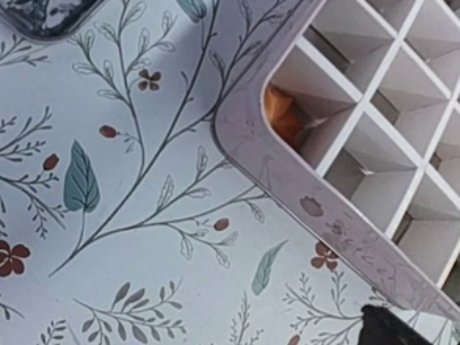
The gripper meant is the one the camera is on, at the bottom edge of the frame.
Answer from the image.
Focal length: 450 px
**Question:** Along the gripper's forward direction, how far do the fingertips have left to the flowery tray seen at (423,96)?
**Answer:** Approximately 0.137 m.

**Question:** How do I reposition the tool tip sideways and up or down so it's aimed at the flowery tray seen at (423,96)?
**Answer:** Right by 0.133 m / up by 0.001 m.

